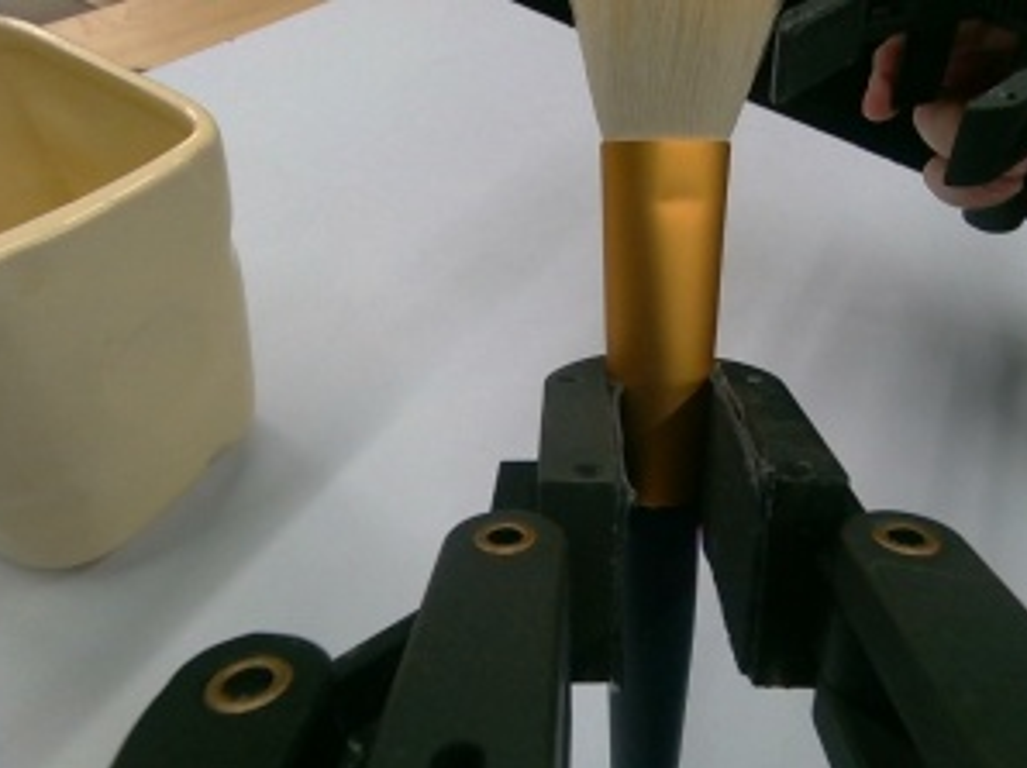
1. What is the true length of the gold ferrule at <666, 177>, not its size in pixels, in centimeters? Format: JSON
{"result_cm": 4.2}
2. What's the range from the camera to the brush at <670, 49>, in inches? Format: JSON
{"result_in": 2.9}
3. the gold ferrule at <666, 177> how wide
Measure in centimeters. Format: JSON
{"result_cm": 1.2}
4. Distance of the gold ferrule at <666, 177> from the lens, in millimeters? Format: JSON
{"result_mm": 77}
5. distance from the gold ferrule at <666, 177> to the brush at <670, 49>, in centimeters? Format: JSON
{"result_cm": 1.2}
